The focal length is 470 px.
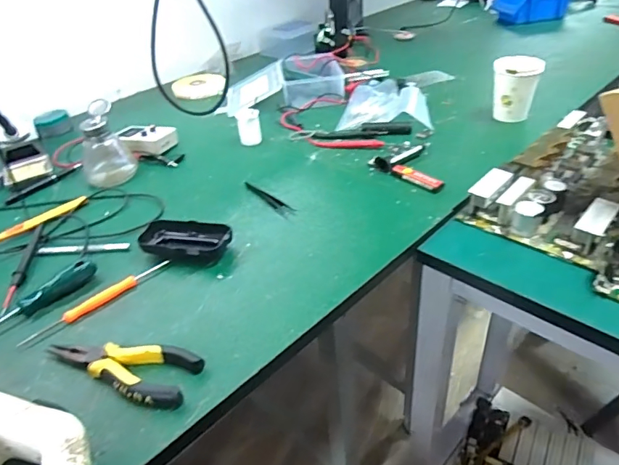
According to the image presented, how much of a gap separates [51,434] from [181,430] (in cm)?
9.4

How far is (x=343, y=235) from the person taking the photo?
571 millimetres

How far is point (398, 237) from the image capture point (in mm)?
556

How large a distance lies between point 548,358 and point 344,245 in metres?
1.037

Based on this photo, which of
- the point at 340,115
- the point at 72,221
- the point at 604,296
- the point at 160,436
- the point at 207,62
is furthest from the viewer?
the point at 207,62

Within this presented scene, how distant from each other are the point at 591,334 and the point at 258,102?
27.08 inches

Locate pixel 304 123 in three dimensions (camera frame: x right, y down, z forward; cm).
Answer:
(-1.0, -19.9, 85.4)

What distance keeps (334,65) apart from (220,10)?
0.338m

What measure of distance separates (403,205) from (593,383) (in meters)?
0.980

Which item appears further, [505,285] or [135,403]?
[505,285]

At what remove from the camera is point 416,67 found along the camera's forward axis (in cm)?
109.1

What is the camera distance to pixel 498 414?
0.967 metres

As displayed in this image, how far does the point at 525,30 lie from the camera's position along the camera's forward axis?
133.6 centimetres

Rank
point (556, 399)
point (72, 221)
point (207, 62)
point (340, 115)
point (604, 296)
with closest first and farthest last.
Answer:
point (604, 296) → point (72, 221) → point (340, 115) → point (207, 62) → point (556, 399)

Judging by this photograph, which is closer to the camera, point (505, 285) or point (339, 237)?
point (505, 285)

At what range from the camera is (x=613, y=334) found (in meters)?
0.431

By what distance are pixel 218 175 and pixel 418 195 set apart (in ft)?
0.999

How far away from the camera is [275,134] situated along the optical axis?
83.1 centimetres

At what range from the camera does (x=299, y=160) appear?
74.3cm

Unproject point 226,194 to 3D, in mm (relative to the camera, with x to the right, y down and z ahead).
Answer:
(-119, -55, 671)

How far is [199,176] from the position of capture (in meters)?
0.728

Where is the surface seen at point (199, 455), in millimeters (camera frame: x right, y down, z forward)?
(-263, 532, 1127)

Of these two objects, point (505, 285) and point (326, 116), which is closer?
point (505, 285)
